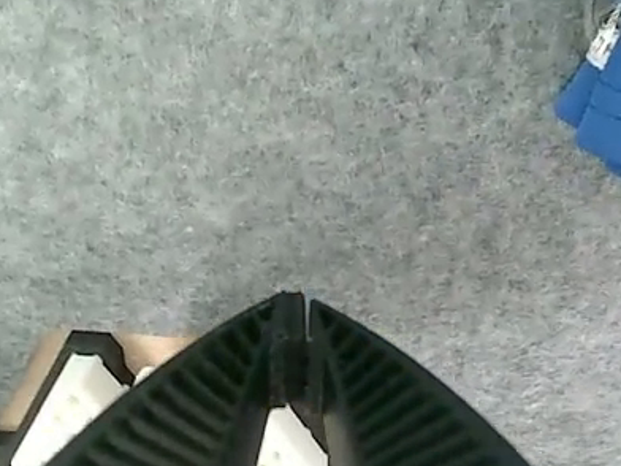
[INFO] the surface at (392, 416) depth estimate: 10.2 cm
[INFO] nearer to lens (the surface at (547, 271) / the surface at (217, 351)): the surface at (217, 351)
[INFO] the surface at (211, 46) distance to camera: 18.8 cm
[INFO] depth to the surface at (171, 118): 20.0 cm
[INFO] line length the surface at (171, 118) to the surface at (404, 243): 7.7 cm
